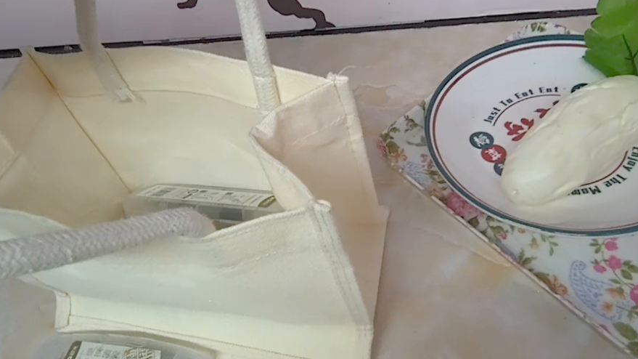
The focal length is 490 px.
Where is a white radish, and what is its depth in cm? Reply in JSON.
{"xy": [574, 145], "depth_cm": 31.3}
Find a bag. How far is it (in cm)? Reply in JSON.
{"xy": [100, 124], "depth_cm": 34.3}
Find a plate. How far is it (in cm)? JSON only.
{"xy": [511, 82], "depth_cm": 41.7}
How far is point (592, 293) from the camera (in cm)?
30.0
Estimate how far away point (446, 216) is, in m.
0.360
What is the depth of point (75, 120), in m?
0.338
